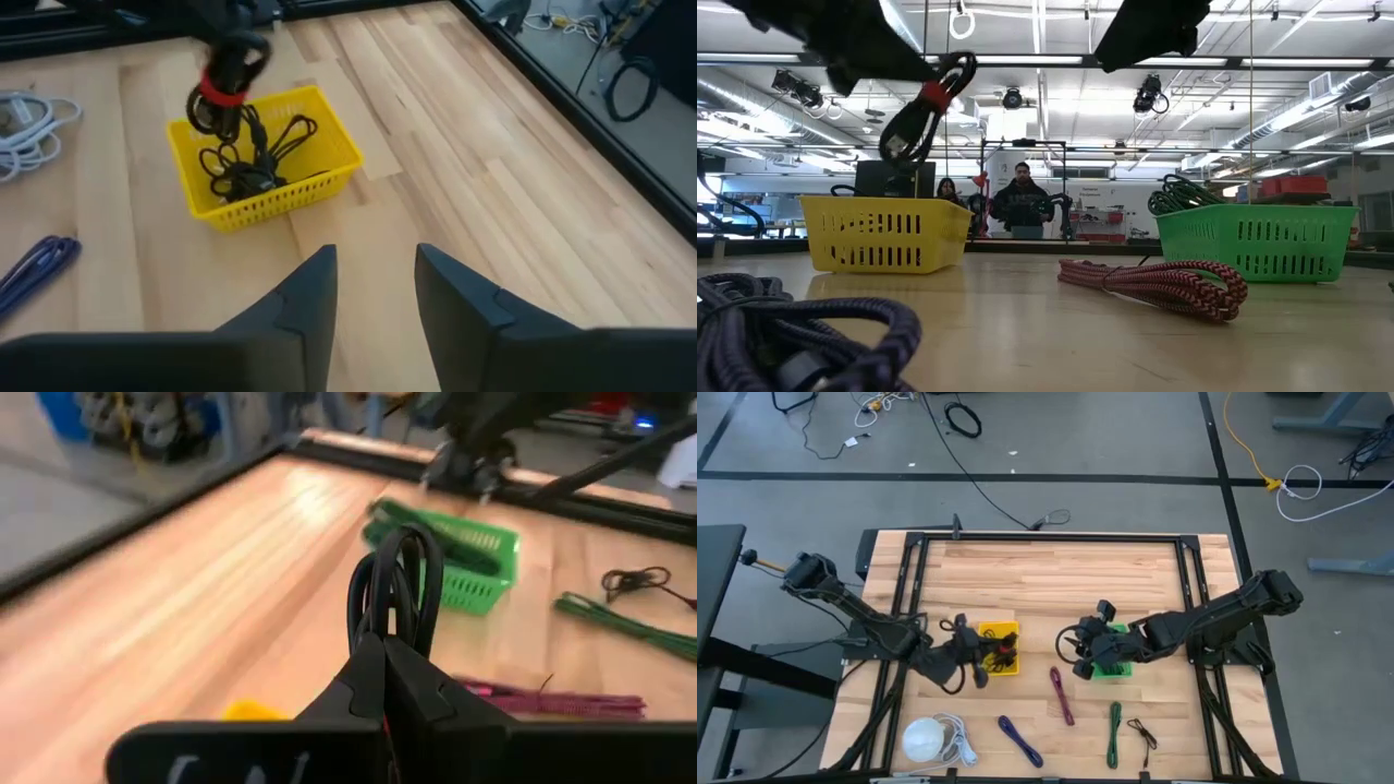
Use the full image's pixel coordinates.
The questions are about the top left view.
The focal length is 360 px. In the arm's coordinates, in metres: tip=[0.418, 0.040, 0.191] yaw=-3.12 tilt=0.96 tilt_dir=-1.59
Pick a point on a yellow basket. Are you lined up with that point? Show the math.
Yellow basket: pixel (266, 163)
Spot straight below the gripper: (342, 368)
Error right in the image ~ -0.075 m
Error up in the image ~ 0.168 m
Image right, in the arm's axes = (cos(yaw), sin(yaw)) = (cos(-3.12), sin(-3.12)) = (-1.000, -0.022)
Image up, in the arm's axes = (-sin(yaw), cos(yaw)) = (0.022, -1.000)
Move = error right * image right + error up * image up = -0.075 * (-1.000, -0.022) + 0.168 * (0.022, -1.000) = (0.079, -0.166) m
Goal = tip + move = (0.418, 0.040) + (0.079, -0.166) = (0.497, -0.126) m
Length of the move = sqrt(0.079**2 + (-0.166)**2) = 0.184 m
Lined up (within 0.02 m)? 0.184 >= 0.02, so no
